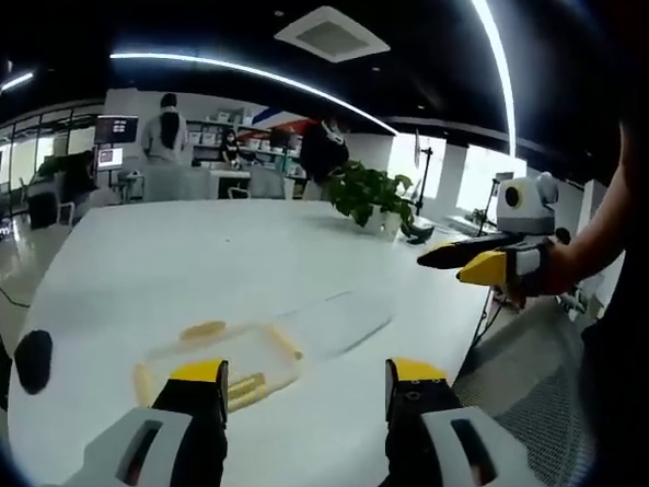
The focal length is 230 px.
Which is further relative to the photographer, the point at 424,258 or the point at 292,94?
the point at 292,94

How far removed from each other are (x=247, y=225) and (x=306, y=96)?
561.5 cm

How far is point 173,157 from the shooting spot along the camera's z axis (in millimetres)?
1905

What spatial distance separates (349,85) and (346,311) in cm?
498.6

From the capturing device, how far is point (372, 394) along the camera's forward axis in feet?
0.74

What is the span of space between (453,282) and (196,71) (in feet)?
18.13

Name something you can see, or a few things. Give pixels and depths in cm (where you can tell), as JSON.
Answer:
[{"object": "clear food container", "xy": [231, 355]}, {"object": "white tabletop", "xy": [193, 251], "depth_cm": 48.8}, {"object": "green plant", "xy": [370, 192], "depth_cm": 87.0}]

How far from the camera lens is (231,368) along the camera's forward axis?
22.4cm

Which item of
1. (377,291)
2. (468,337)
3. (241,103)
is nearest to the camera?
(468,337)

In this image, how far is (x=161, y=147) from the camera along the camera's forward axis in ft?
5.83

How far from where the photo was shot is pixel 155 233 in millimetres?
539

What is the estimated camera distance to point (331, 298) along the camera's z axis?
1.394 ft

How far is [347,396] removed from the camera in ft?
0.72

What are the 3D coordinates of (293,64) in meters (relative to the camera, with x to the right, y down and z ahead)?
(-0.531, -3.342, 3.328)

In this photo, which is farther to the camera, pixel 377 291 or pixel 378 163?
pixel 378 163

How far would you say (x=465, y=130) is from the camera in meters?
4.36

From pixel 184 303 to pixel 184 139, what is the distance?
244.9 cm

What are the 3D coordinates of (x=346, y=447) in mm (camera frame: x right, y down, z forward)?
(23, 192, 156)
